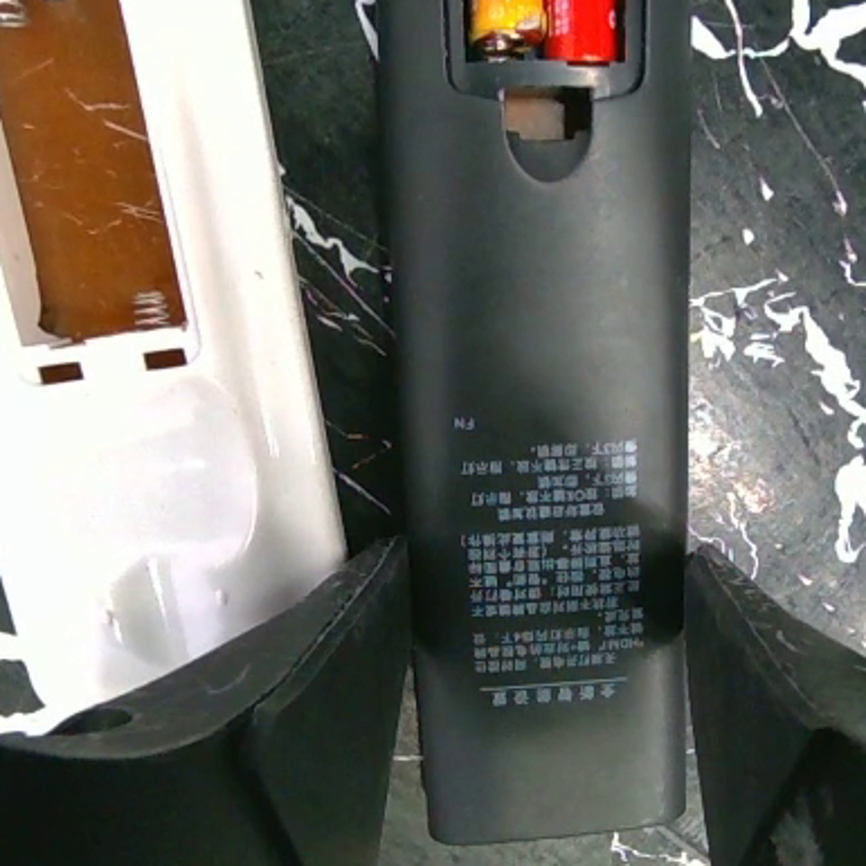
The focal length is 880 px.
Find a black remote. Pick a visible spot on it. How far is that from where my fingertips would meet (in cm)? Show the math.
Where the fingertips would meet: at (543, 565), depth ≈ 14.9 cm
Black remote: at (547, 354), depth ≈ 13.2 cm
Ahead = object depth − fingertip depth = 13.2 − 14.9 = -1.7 cm
Right of the fingertips ≈ 0.1 cm
Down from the fingertips ≈ -3.4 cm
Total distance = √(ahead² + right² + down²) = √((-1.7)² + 0.1² + (-3.4)²) = 3.8 cm
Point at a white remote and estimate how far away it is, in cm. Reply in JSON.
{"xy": [259, 354], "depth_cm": 12.4}
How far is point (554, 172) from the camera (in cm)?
12.6
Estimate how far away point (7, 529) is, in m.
0.123
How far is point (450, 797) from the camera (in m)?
0.145
